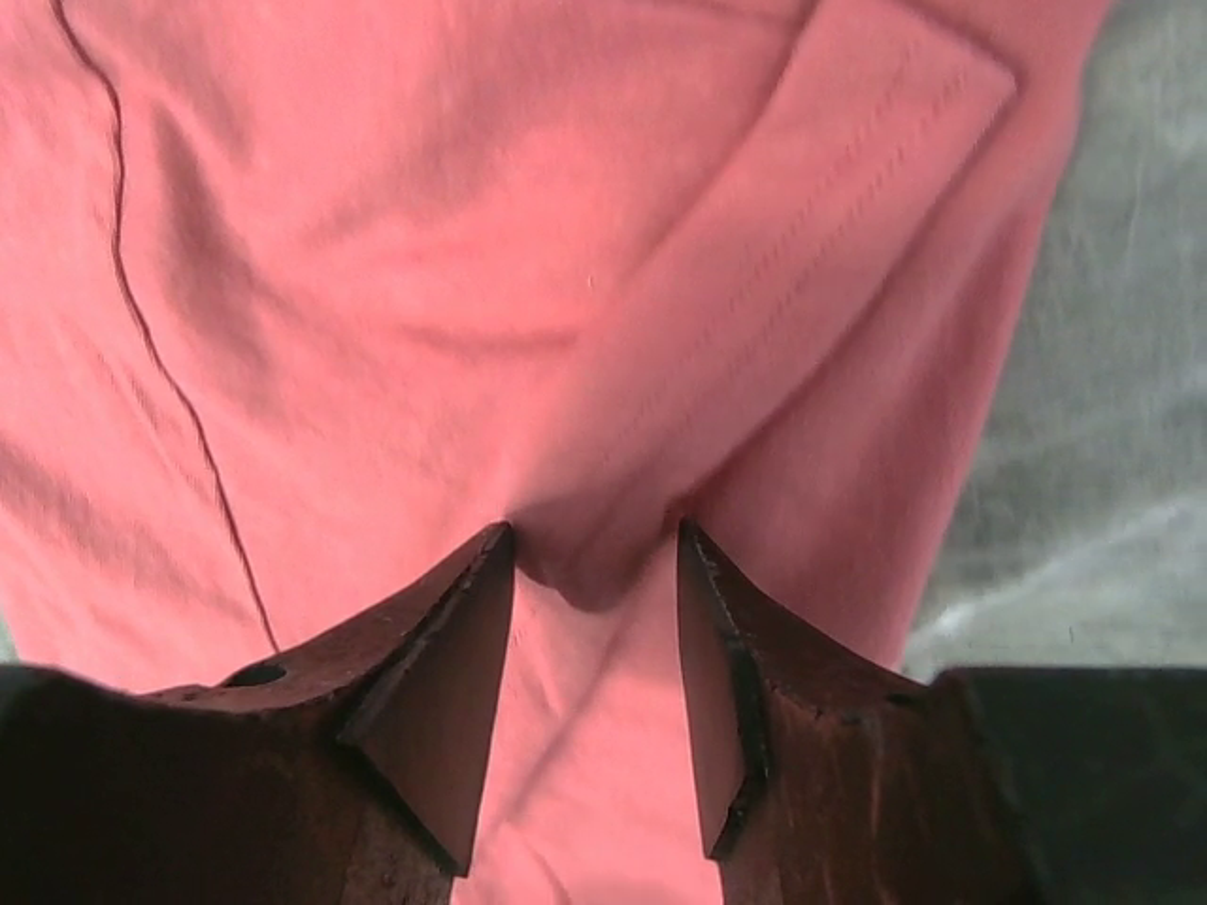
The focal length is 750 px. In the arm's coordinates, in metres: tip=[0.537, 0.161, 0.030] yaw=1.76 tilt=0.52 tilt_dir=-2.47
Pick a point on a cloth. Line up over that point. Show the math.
Cloth: pixel (474, 227)
Going straight down, the gripper lands at: (592, 540)
Error right in the picture ≈ -0.020 m
Error up in the picture ≈ 0.060 m
Picture right, in the arm's axes = (cos(yaw), sin(yaw)) = (cos(1.76), sin(1.76)) = (-0.188, 0.982)
Picture up, in the arm's axes = (-sin(yaw), cos(yaw)) = (-0.982, -0.188)
Move = error right × picture right + error up × picture up = -0.020 × (-0.188, 0.982) + 0.060 × (-0.982, -0.188) = (-0.055, -0.031) m
Target = tip + move = (0.537, 0.161) + (-0.055, -0.031) = (0.482, 0.130) m
Distance to move = √((-0.055)² + (-0.031)²) = 0.063 m
Lined up to begin with (within 0.02 m)? 0.063 ≥ 0.02, so no
